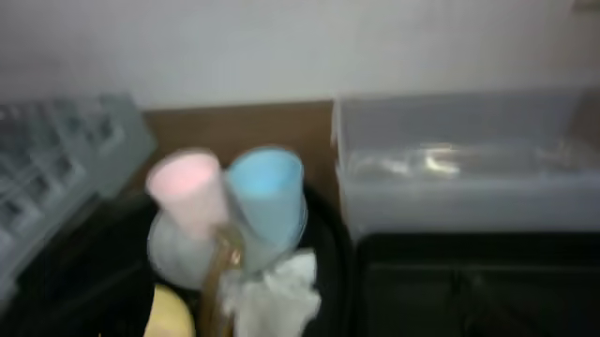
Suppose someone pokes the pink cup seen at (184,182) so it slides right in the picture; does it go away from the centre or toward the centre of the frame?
Toward the centre
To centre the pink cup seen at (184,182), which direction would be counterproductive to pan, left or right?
Right
